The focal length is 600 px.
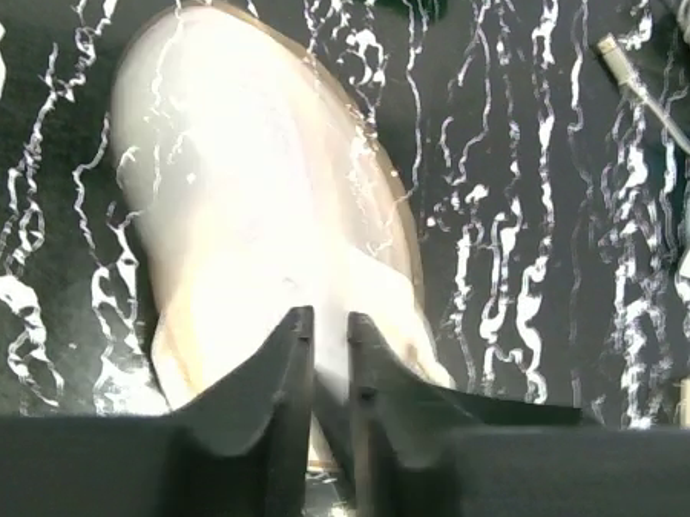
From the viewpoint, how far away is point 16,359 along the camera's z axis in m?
0.330

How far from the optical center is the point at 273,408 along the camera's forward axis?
85 millimetres

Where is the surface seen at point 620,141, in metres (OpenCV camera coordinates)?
(0.268, -0.114, 0.579)

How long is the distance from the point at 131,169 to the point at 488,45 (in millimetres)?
317

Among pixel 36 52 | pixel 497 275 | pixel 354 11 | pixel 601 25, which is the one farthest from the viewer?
pixel 601 25

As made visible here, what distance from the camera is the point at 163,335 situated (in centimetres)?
36.5

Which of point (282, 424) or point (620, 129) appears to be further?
point (620, 129)

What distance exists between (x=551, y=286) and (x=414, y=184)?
0.536 feet

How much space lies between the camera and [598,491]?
3.3 cm

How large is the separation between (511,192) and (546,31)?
0.525 ft

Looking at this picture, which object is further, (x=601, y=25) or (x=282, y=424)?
(x=601, y=25)

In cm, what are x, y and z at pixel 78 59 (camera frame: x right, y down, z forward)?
(-15.9, -11.9, 35.2)

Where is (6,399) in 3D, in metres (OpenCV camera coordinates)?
(-0.187, 0.078, 0.327)

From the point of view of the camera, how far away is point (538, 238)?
0.522m

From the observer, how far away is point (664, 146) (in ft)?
2.009

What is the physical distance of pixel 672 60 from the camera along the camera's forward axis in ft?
2.053

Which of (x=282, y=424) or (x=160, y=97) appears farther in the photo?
(x=160, y=97)

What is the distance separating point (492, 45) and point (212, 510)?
51.9 centimetres

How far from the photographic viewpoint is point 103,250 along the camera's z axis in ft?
1.161

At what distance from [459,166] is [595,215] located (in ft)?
0.534

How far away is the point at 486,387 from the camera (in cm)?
48.6

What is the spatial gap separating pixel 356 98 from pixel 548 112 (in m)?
0.198

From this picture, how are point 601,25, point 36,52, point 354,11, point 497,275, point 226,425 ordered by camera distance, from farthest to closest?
point 601,25 → point 497,275 → point 354,11 → point 36,52 → point 226,425
